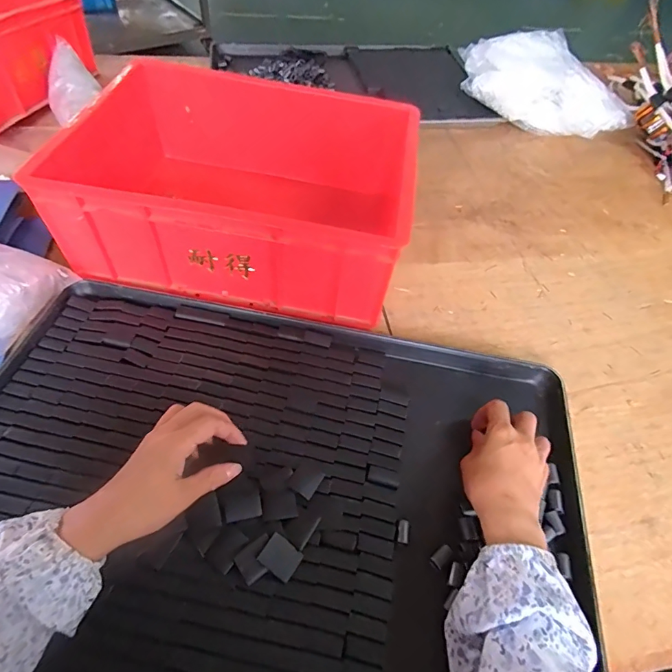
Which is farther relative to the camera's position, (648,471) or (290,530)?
(648,471)

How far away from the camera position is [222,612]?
0.354 m

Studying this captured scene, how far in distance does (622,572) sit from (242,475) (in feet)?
1.187

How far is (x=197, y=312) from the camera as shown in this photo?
0.533 meters

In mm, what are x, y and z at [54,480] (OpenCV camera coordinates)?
(-258, 133, 401)

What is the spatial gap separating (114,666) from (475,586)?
0.277 metres

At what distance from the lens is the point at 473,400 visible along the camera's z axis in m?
0.497

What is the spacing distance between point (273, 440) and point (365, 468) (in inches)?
3.77

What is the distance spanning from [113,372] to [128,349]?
0.102 feet

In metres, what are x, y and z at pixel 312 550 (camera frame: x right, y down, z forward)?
(-0.020, 0.186, 0.380)

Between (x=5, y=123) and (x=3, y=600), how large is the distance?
764mm

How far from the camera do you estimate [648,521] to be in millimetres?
432

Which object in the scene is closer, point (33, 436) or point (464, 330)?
point (33, 436)

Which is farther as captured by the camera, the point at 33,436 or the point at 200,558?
the point at 33,436

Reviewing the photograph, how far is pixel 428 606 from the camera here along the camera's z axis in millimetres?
362

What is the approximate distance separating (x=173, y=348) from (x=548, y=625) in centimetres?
42.7

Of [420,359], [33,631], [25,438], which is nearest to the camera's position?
[33,631]

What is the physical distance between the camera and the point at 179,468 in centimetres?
36.9

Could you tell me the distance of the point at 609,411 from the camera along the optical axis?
0.505 metres

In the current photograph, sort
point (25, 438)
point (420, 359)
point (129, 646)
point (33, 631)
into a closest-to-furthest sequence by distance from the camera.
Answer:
1. point (33, 631)
2. point (129, 646)
3. point (25, 438)
4. point (420, 359)

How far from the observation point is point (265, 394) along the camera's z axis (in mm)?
470

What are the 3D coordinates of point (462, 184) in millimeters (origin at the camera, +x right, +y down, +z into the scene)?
(223, -268, 773)

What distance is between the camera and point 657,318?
0.602m
